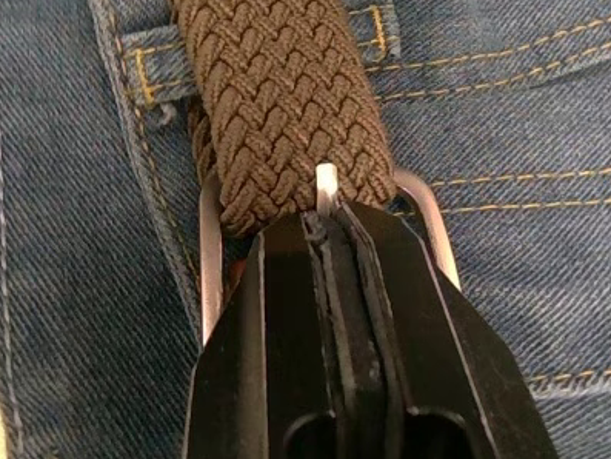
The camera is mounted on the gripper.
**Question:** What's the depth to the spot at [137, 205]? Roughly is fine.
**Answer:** 0.11m.

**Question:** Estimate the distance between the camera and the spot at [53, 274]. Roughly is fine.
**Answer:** 0.11m.

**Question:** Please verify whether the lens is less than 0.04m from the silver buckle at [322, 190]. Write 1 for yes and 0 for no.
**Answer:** 0

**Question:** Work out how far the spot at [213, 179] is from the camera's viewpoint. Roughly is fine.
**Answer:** 0.11m.

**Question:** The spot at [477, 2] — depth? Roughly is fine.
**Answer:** 0.13m.

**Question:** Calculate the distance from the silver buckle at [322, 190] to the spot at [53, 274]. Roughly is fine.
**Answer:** 0.05m.

